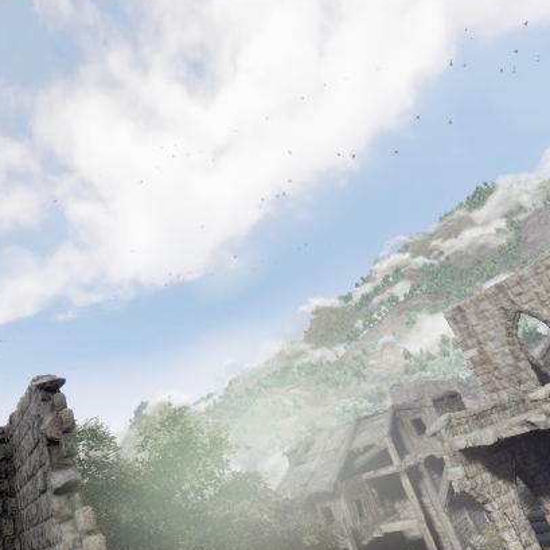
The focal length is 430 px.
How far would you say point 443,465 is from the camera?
1053 inches

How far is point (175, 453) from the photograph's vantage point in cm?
1458

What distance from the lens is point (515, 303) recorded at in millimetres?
19296

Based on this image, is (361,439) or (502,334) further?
(361,439)

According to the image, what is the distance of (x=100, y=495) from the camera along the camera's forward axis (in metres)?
11.0

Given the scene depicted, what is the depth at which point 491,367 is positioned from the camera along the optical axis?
20.0 meters

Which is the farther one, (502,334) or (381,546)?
(381,546)

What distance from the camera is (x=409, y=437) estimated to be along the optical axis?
84.2 feet

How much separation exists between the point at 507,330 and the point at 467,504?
13458mm

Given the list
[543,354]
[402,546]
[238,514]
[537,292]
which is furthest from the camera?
[543,354]

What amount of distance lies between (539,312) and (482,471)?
7034mm

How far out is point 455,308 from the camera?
2136cm

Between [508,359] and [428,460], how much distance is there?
993cm

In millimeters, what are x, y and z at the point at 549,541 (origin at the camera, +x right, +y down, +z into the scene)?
(11617, 11595, 19082)

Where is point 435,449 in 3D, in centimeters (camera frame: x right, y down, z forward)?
(886, 1009, 2482)

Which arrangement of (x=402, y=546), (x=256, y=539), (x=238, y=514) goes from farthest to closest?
(x=402, y=546), (x=256, y=539), (x=238, y=514)

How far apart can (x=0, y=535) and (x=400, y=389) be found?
61.5 metres

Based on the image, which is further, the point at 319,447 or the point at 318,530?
the point at 319,447

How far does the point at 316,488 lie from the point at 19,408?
18867 millimetres

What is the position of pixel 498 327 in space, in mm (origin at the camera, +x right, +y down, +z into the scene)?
(9503, 2460, 19821)

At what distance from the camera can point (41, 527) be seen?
6.87 metres

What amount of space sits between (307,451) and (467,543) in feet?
33.8

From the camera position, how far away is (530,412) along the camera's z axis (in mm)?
17427
